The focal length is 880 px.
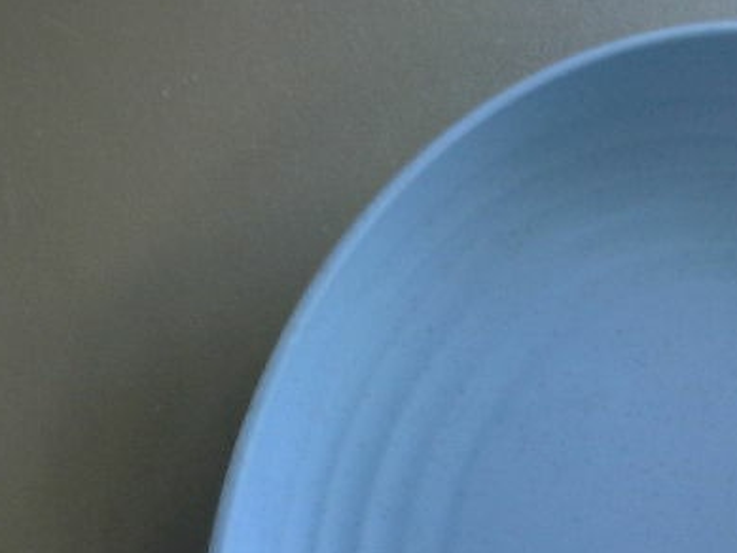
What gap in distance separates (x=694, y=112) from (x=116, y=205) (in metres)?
0.117

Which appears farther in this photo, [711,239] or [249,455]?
[711,239]

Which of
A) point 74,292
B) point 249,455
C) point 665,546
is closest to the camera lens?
point 249,455

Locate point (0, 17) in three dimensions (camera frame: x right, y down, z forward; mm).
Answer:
(-72, -50, 164)

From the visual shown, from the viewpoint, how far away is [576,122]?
0.563ft

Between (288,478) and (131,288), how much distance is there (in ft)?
0.153

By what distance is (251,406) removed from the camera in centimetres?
15.9

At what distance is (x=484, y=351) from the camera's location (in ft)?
0.572

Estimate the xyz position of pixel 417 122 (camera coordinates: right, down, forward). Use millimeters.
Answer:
(10, -32, 186)

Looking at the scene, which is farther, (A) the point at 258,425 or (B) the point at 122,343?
(B) the point at 122,343

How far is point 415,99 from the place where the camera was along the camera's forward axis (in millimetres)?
186

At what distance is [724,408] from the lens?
19.0 centimetres

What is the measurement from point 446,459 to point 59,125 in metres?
0.097

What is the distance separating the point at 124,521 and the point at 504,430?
0.073 meters

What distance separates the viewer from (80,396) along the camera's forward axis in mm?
158

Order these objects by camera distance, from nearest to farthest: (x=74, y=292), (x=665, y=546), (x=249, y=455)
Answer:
(x=249, y=455) → (x=74, y=292) → (x=665, y=546)

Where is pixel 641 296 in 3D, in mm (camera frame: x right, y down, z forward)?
(56, 4, 188)

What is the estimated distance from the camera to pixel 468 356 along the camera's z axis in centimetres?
17.3

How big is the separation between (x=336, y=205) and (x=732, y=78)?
0.270 ft

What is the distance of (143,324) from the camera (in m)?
0.163

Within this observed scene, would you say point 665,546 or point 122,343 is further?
point 665,546

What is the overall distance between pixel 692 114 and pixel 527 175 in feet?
0.128

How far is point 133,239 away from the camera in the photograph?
0.165 meters
